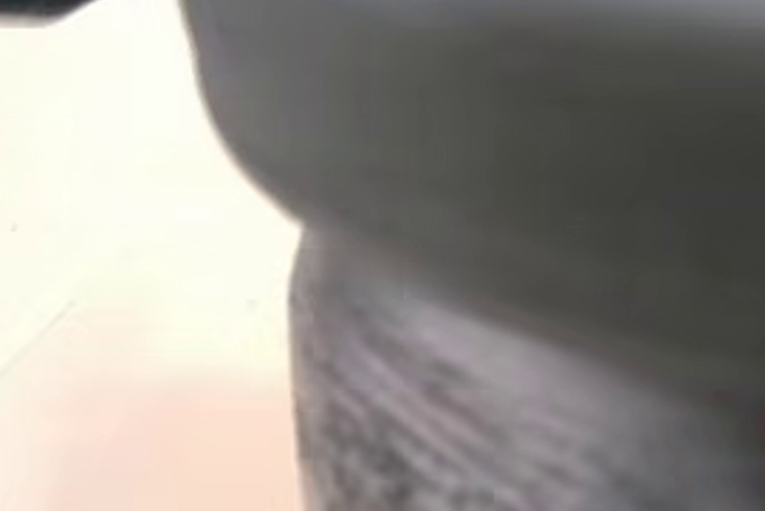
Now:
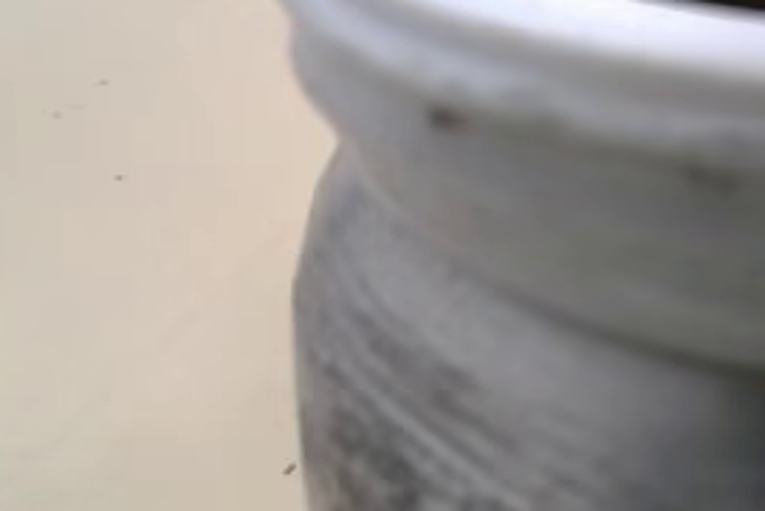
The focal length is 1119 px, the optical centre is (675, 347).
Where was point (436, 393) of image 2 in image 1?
moved
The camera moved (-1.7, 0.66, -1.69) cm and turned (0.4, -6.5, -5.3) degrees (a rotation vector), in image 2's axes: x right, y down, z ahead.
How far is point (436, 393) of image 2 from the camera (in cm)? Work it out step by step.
Same point in image 1: it moved, so can't triangulate
Estimated depth ≈ 5.3 cm
